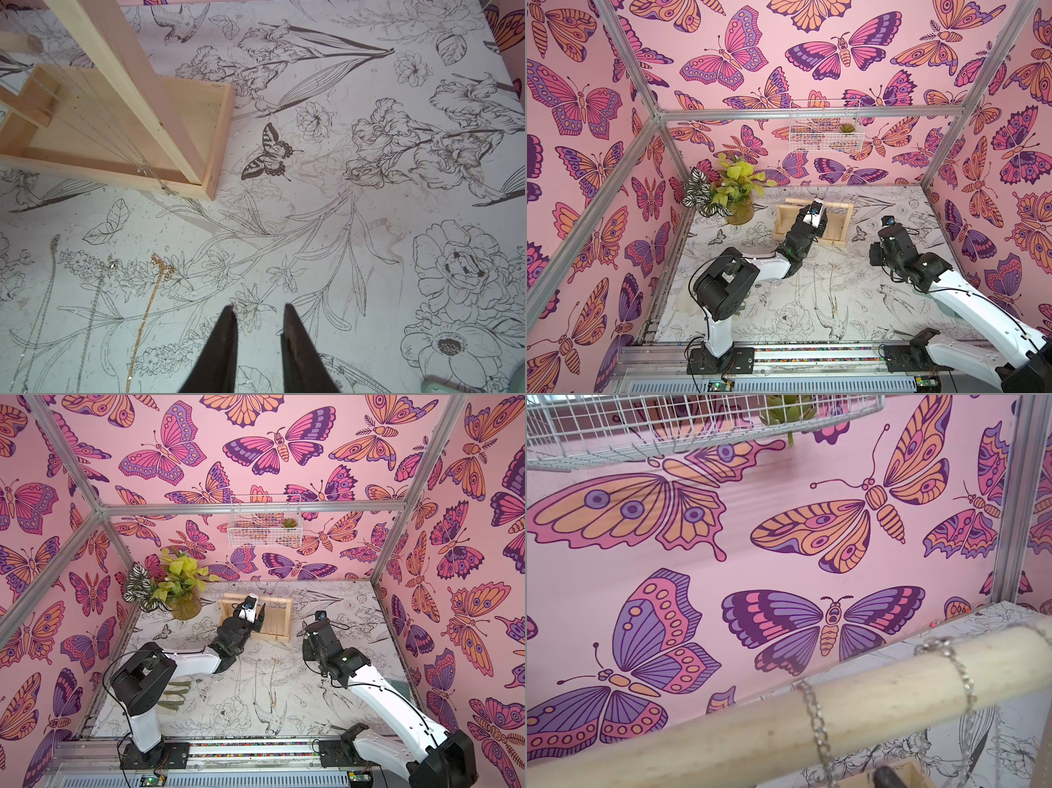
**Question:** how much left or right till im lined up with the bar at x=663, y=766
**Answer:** 3.0 cm to the left

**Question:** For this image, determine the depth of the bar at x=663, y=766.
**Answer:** 6.6 cm

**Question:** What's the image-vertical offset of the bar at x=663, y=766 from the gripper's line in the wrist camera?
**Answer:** 3.0 cm up

